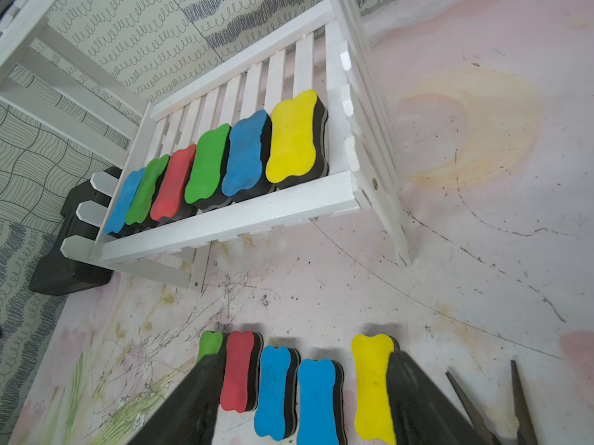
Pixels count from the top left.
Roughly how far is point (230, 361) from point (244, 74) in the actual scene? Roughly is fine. 0.30 m.
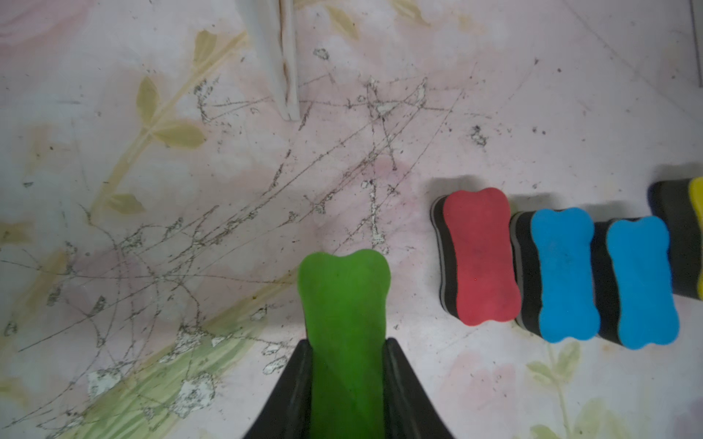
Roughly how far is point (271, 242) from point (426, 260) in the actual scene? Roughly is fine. 0.10 m.
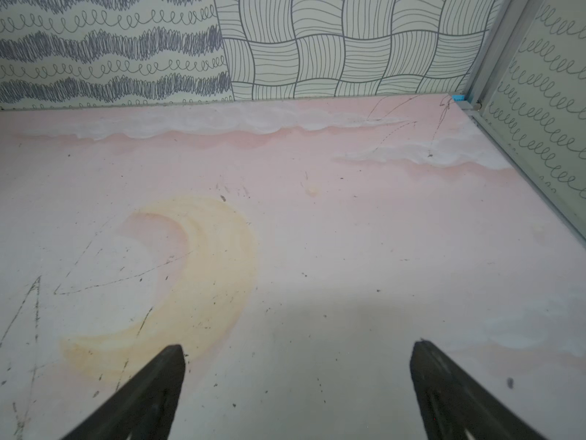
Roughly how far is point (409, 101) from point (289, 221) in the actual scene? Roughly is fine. 0.27 m.
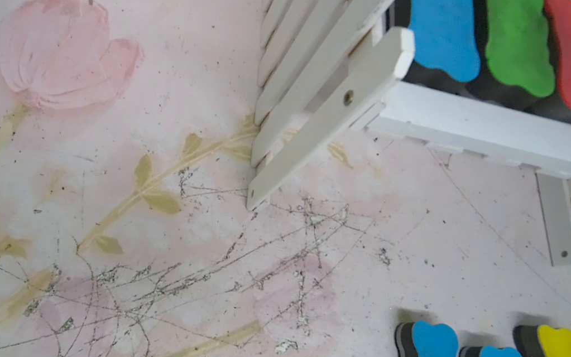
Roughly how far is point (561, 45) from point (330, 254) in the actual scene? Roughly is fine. 0.17 m.
